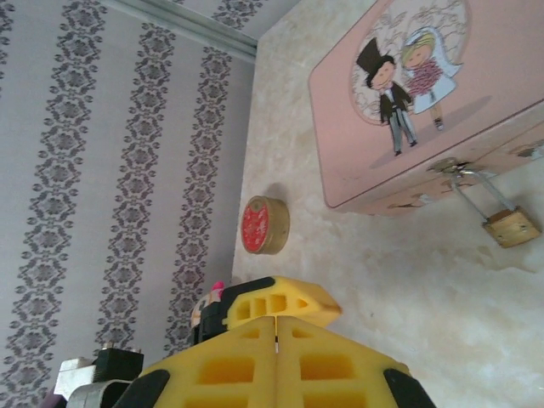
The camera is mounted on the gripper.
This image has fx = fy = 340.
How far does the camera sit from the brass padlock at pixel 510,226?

The camera is 251 millimetres from the brass padlock at pixel 510,226.

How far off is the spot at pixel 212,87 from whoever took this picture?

Somewhere near 759 millimetres.

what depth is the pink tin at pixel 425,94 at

The camera is 255 millimetres from the pink tin at pixel 425,94.

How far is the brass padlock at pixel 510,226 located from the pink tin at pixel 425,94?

Just about 119 millimetres.

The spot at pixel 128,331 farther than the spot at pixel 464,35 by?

The spot at pixel 128,331 sits 427 millimetres further back.

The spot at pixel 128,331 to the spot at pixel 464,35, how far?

Approximately 703 millimetres.

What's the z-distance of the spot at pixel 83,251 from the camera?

Close to 623 millimetres.

